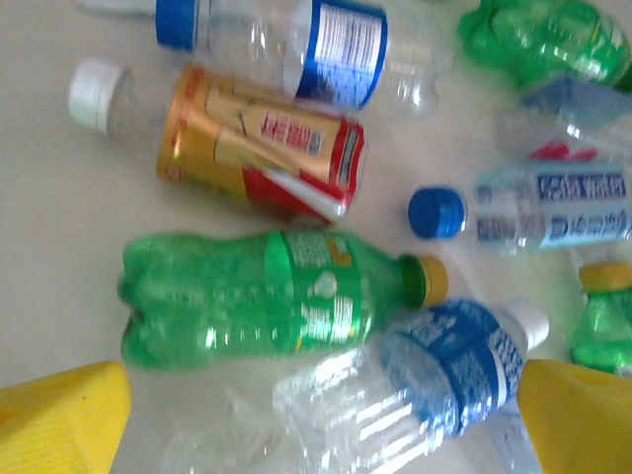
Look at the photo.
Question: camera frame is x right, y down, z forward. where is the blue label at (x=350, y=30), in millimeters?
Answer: [17, -102, 191]

